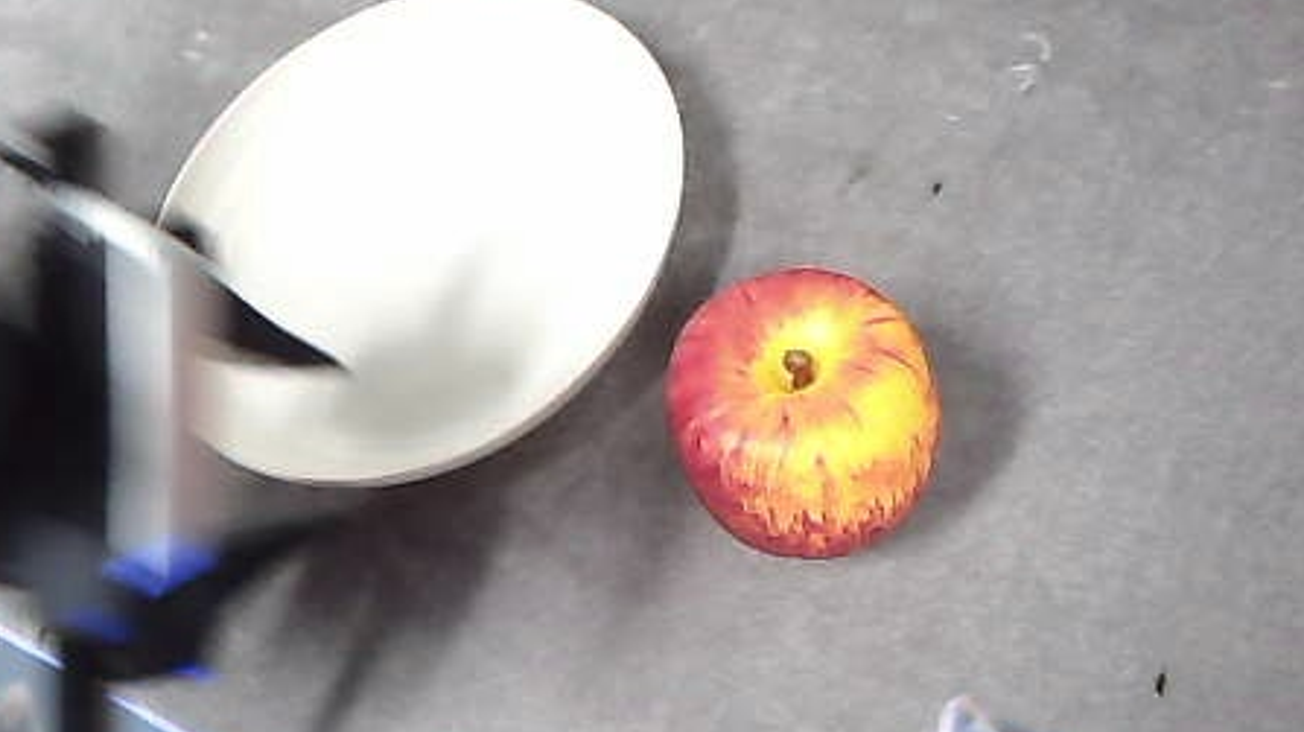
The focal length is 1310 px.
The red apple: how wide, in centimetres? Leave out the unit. 6.4
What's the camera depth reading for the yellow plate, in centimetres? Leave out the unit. 48.4
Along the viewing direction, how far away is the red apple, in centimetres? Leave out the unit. 32.3
